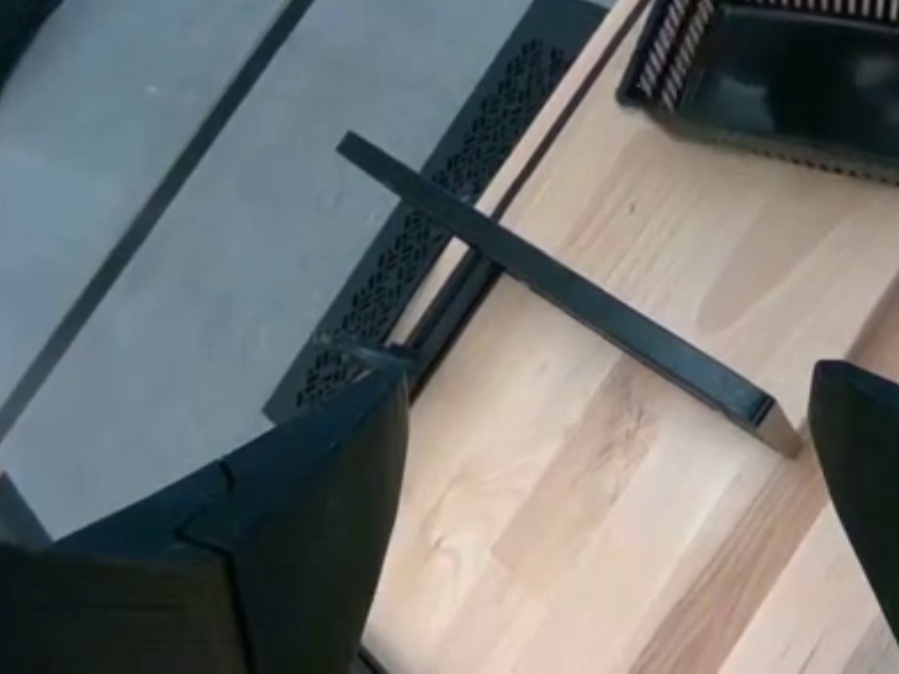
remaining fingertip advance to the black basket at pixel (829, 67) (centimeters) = 31.5
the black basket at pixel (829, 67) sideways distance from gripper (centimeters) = right 14.6
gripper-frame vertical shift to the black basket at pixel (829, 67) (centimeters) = up 2.1
